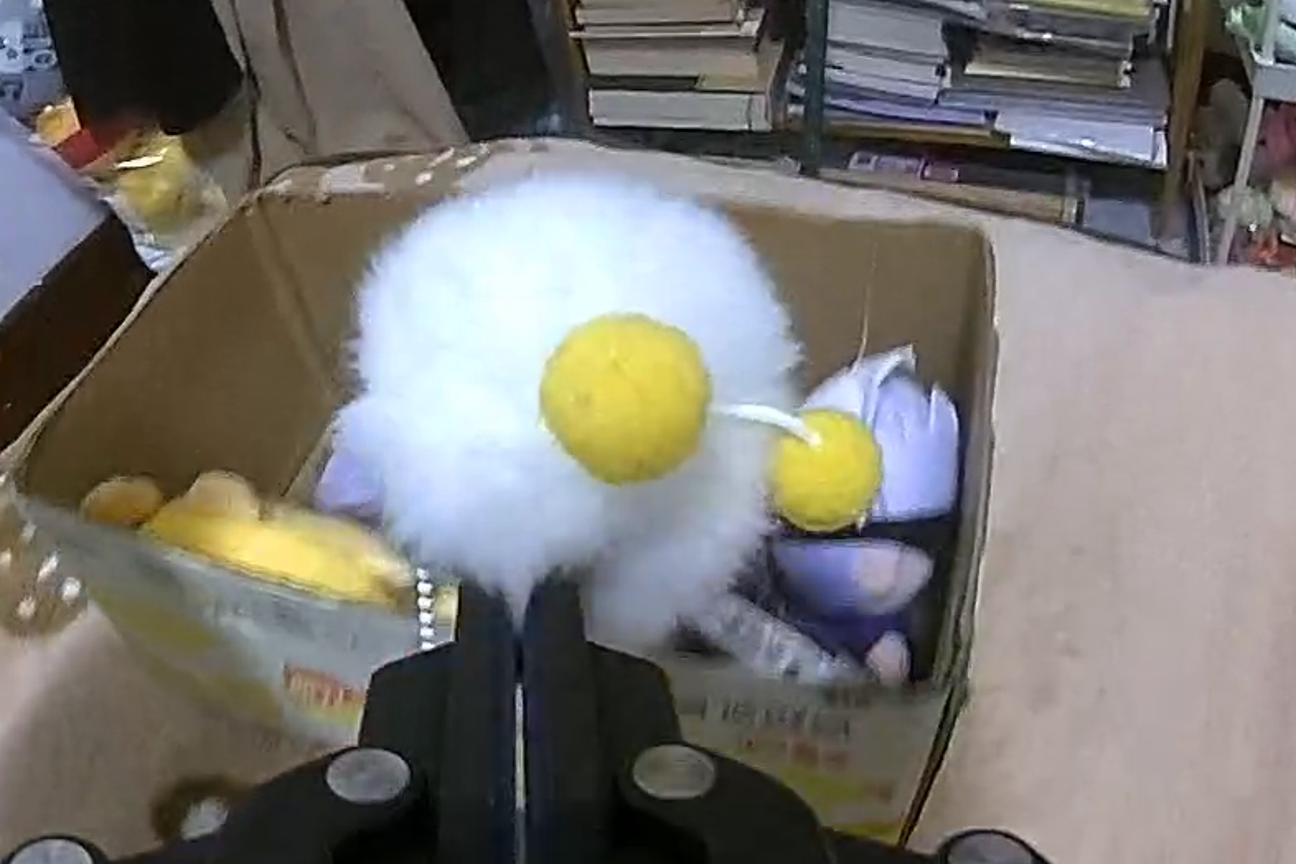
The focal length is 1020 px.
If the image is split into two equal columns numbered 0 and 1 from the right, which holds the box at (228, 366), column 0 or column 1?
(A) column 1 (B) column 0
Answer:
A
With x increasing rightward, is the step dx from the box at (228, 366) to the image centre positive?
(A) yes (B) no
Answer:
A
